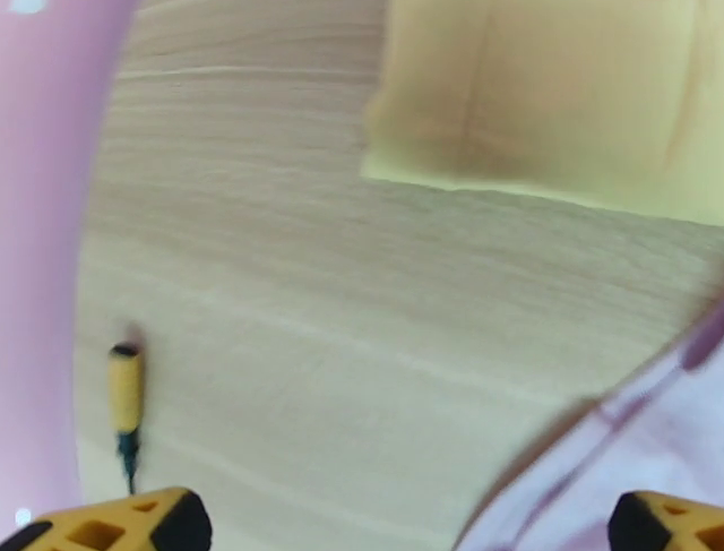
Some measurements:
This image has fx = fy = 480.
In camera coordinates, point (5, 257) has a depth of 287 mm.
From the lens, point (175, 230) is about 260 mm away.
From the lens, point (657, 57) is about 139 mm away.
